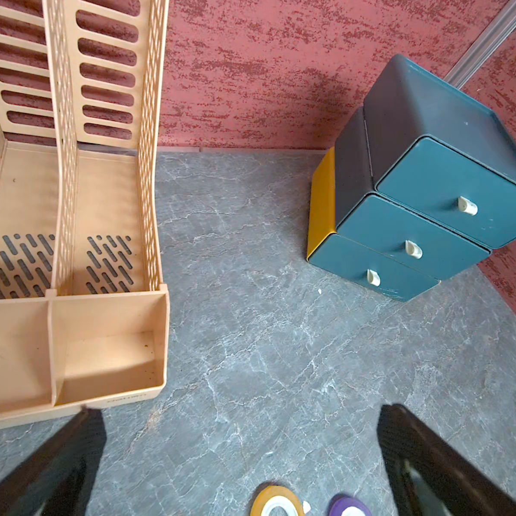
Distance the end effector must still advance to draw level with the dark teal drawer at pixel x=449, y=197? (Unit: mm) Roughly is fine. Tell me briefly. Around 251 millimetres forward.
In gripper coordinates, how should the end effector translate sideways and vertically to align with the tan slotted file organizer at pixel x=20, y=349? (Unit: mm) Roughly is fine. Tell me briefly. Move 181 millimetres to the left and 83 millimetres down.
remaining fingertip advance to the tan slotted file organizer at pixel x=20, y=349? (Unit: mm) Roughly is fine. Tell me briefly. 117 millimetres forward.
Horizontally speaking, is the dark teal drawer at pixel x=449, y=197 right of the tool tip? yes
